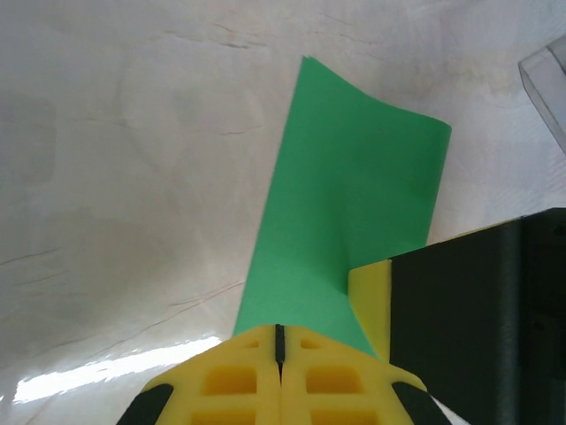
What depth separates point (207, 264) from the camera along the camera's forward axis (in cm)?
11.6

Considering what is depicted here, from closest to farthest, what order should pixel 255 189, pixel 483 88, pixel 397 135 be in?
pixel 255 189 < pixel 397 135 < pixel 483 88

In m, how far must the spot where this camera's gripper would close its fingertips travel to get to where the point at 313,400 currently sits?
0.035

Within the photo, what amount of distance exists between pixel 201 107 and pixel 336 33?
6.7 cm

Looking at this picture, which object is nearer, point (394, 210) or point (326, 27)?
point (326, 27)

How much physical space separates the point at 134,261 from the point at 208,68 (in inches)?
2.43

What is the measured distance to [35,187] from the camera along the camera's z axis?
0.083 meters

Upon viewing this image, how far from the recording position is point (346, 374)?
0.071 meters

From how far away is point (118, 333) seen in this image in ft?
0.331

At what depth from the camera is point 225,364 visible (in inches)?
2.77

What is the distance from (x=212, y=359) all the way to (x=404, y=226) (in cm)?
14.7

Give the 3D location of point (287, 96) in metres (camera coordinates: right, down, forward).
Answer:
(0.004, -0.042, 0.126)

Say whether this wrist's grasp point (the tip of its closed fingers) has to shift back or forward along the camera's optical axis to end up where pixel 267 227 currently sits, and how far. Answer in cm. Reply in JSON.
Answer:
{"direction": "forward", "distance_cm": 3.7}

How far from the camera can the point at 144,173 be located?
0.099 m

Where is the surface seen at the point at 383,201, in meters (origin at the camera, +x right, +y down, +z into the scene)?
(0.053, -0.006, 0.174)

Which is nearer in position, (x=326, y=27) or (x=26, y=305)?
(x=26, y=305)

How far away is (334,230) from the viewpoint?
0.154m

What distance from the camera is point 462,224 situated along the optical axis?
9.36 inches

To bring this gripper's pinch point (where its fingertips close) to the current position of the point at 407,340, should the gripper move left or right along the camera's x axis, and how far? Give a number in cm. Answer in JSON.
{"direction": "right", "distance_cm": 4.1}

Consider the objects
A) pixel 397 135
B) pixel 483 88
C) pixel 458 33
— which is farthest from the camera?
pixel 483 88

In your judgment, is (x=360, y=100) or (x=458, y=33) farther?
(x=458, y=33)

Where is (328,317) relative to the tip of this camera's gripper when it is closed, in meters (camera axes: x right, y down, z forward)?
(0.023, 0.013, 0.068)

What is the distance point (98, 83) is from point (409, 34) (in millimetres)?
144

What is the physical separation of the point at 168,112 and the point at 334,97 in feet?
0.231

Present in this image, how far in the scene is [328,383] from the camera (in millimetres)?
72

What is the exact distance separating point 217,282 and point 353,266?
0.074 m

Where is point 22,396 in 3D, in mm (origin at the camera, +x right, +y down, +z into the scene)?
(-66, 47, 88)
